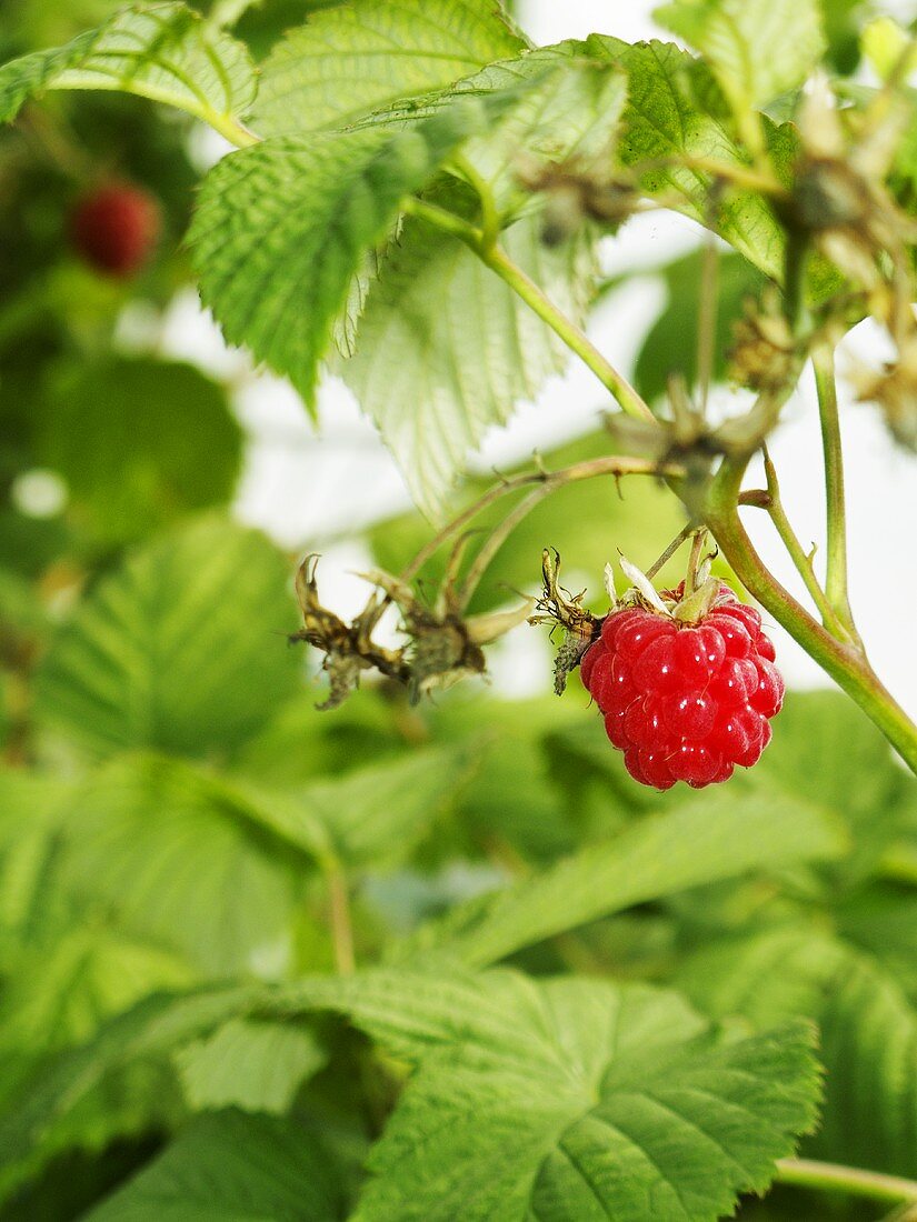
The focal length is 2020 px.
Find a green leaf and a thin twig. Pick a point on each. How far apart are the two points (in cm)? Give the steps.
Green leaf: pixel (639, 871), depth ≈ 27.4 cm
Thin twig: pixel (834, 489), depth ≈ 18.0 cm
Difference across the image ≈ 4.7 cm
Depth difference = 27.4 - 18.0 = 9.4 cm
Straight-line distance = sqrt(difference across the image^2 + depth difference^2) = sqrt(4.7^2 + 9.4^2) = 10.5 cm
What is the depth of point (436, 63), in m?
0.203
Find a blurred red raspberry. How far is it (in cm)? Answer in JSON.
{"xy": [117, 229], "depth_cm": 46.8}
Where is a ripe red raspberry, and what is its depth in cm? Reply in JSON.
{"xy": [686, 689], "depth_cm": 18.8}
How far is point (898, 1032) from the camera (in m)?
0.291
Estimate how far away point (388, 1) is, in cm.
20.0
